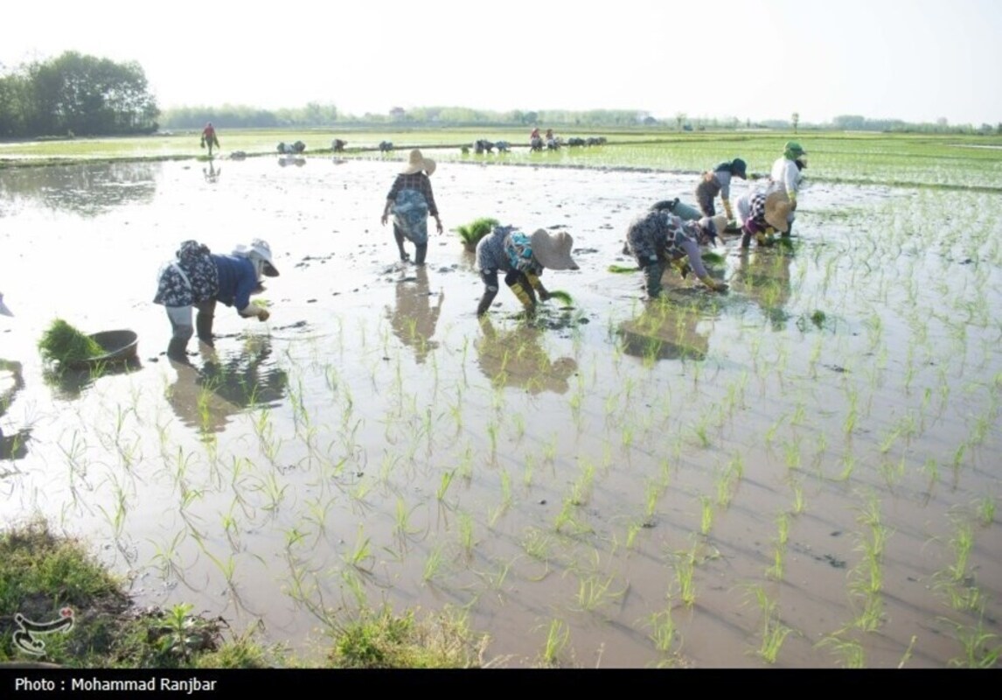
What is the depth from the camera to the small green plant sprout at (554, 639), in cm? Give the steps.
Opposite edges: (561, 619), (547, 666)
Physical size across the line of sight: about 15.1 cm
Size in pixels = sqrt((561 - 547)^2 + (666 - 619)^2) = 49 px
Focal length: about 720 px
Distance from the camera = focal length * physical size / size in pixels = 720 * 15.1 / 49 = 221.9 cm
